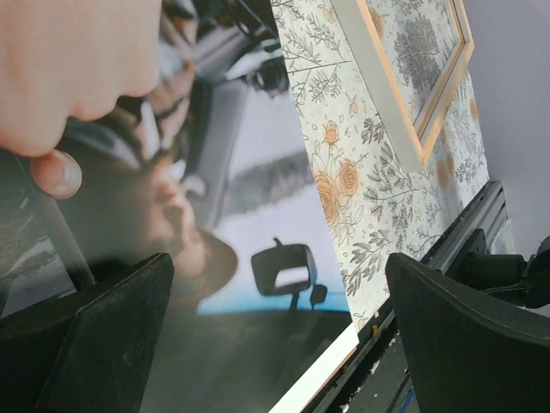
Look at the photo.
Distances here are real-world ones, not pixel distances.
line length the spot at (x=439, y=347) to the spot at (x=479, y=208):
54.5 centimeters
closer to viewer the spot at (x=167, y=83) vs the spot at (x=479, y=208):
The spot at (x=167, y=83)
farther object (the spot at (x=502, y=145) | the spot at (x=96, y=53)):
The spot at (x=502, y=145)
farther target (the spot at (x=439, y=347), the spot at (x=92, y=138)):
The spot at (x=92, y=138)
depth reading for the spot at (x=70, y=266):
14.0 centimeters
